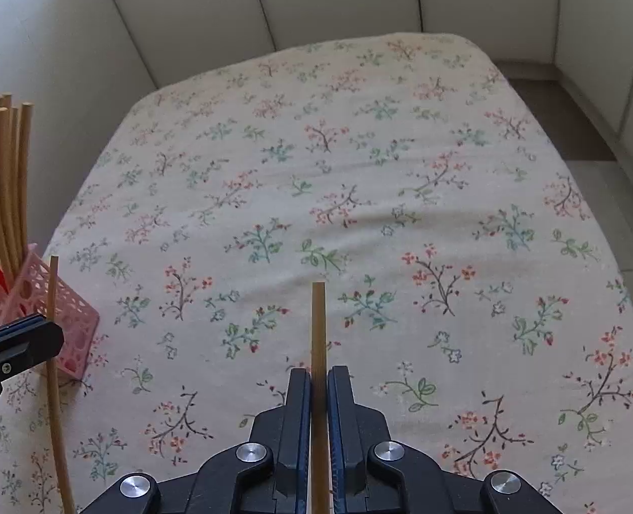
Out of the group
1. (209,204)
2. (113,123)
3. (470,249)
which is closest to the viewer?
(470,249)

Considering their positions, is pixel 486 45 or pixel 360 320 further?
pixel 486 45

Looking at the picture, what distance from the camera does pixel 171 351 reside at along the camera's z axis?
0.840 feet

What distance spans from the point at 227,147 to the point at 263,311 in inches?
8.86

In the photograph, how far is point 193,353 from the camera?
251 millimetres

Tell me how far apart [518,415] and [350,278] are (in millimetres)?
144

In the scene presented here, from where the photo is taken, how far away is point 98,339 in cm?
27.7

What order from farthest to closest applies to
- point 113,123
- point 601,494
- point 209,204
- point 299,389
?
point 113,123 → point 209,204 → point 601,494 → point 299,389

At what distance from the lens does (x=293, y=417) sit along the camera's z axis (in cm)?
7.7

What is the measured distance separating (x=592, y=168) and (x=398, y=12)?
59.1cm

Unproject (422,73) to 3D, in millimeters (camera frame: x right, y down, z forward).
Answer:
(131, -229, 415)

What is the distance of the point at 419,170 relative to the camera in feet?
1.033

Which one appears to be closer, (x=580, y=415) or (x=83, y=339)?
(x=580, y=415)

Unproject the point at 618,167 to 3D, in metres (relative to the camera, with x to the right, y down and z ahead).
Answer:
(0.695, -0.219, 0.645)

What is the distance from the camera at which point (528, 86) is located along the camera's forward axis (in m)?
0.868

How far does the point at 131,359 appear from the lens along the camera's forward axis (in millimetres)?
258

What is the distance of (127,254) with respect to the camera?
32.9cm

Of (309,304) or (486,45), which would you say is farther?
(486,45)

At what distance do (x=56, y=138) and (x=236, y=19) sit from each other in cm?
52.8

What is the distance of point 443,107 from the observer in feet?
1.205

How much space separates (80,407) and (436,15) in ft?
3.347

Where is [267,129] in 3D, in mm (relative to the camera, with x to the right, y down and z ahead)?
(-55, -145, 407)

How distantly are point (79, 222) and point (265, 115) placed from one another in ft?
0.862
